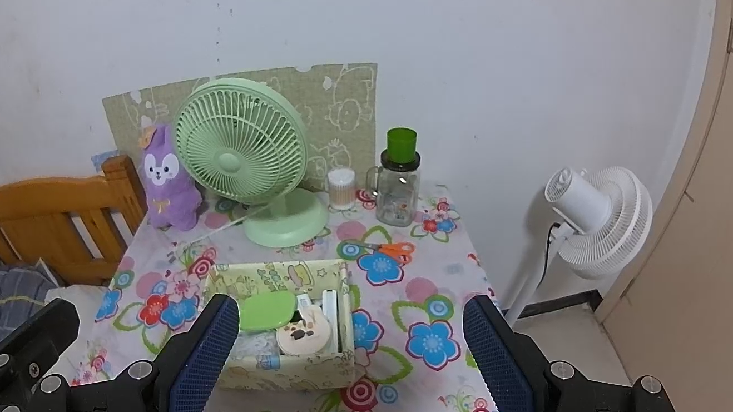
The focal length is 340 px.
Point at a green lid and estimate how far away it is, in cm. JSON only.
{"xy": [400, 138], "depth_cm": 57.1}
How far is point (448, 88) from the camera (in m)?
0.654
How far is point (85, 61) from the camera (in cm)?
51.8
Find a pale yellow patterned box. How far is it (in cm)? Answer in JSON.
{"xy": [317, 371], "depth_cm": 37.0}
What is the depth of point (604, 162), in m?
0.796
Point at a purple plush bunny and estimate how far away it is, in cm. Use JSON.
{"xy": [172, 193], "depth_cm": 62.9}
